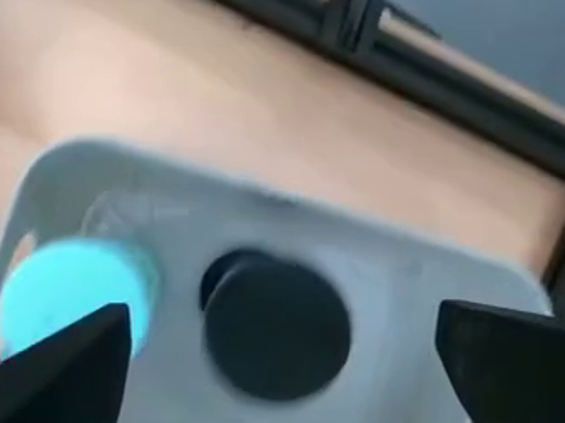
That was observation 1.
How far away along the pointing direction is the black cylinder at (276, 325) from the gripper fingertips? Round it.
5 cm
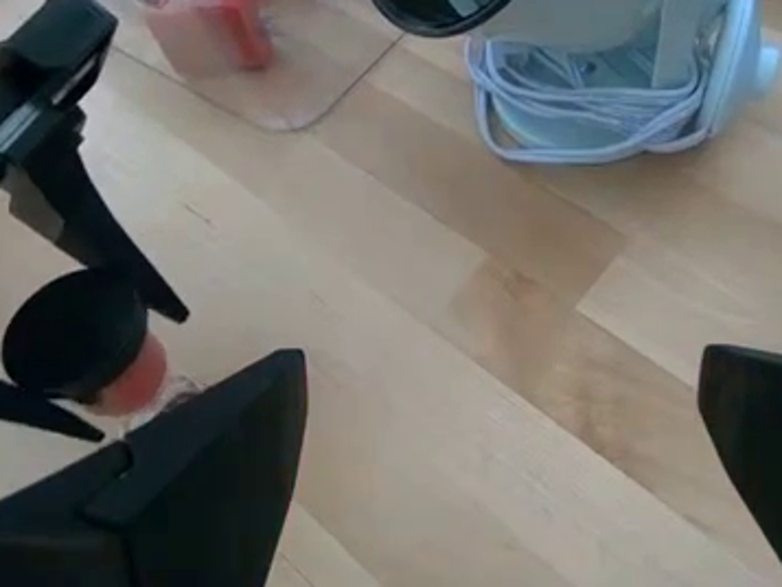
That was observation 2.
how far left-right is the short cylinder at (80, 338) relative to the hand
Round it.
Left 13 cm
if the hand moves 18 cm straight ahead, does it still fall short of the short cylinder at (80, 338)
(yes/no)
No
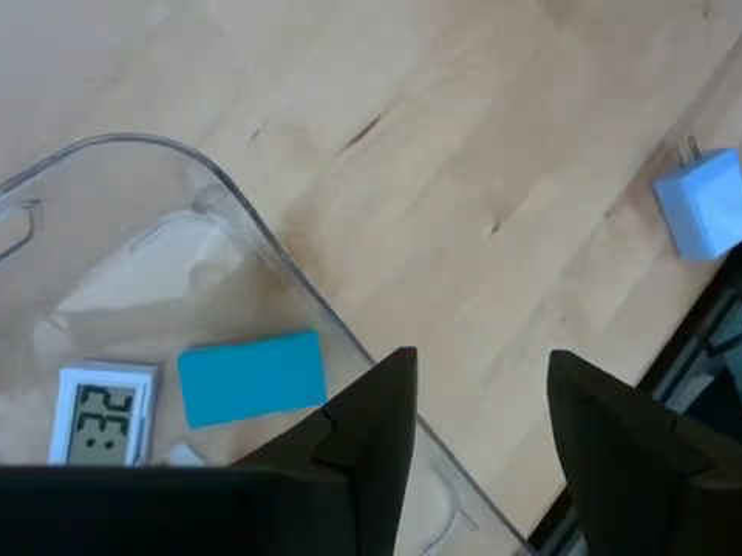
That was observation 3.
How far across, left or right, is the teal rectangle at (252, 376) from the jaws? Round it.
Left 9 cm
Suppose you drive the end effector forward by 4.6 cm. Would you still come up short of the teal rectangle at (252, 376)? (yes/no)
Yes
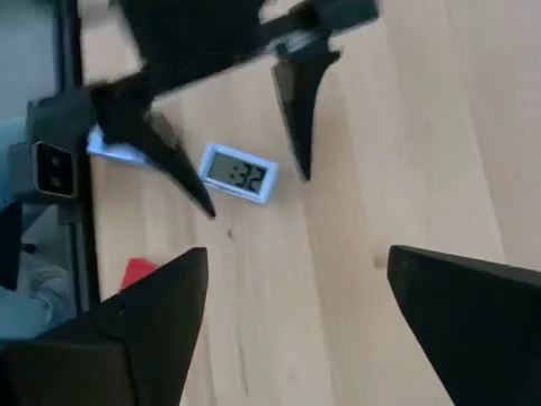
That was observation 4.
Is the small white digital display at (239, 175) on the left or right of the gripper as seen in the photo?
Left
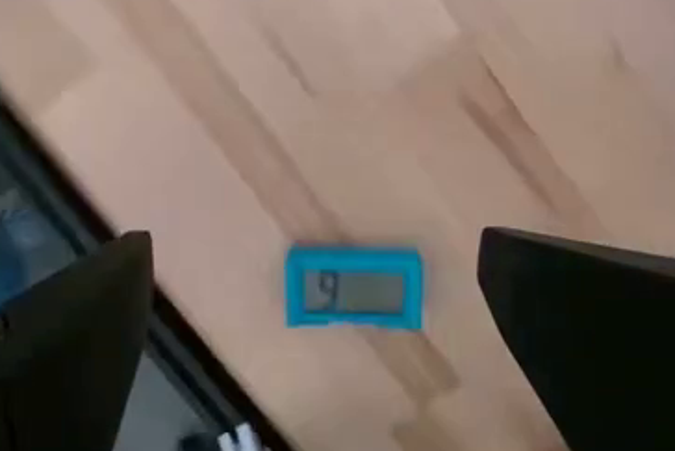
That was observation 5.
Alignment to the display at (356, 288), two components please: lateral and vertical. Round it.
Right 3 cm; down 10 cm
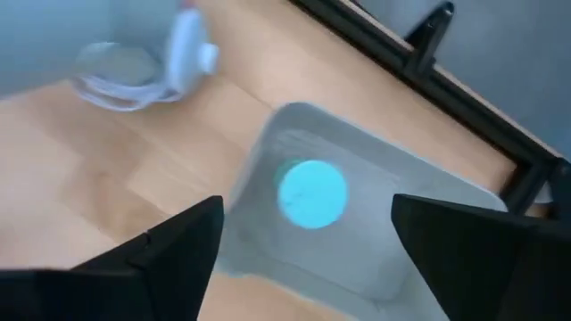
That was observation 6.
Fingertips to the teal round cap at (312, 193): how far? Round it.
8 cm
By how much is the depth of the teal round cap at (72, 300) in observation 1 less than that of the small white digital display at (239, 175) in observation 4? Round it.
14 cm
